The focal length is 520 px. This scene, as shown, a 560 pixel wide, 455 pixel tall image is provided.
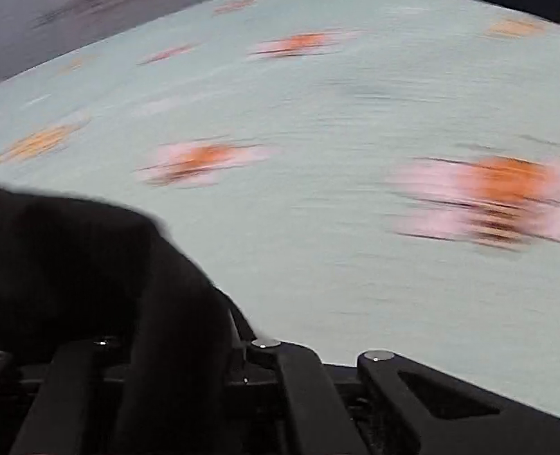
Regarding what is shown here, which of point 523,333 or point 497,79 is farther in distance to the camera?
point 497,79

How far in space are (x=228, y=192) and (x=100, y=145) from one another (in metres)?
0.282

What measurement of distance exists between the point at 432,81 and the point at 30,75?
113.4cm

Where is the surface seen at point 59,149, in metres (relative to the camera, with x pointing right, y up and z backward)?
(-0.313, 0.111, -0.692)

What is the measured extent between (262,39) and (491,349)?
782 mm

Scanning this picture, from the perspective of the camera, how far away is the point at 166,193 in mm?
505

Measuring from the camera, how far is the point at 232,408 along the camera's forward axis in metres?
0.093

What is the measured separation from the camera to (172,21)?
132.5 centimetres

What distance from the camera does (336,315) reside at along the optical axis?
317mm

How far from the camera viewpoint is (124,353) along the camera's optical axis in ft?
0.311

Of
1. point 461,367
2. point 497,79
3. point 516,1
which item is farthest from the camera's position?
point 516,1

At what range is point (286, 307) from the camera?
1.092 feet

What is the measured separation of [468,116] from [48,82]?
1.004 metres

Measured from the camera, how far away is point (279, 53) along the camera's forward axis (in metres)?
0.811

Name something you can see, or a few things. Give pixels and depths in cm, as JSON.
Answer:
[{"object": "quilt", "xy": [399, 298], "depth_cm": 31.8}]

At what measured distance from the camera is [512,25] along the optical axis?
0.676 meters

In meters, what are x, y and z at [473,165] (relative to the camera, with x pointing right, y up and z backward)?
(0.165, 0.049, -0.418)
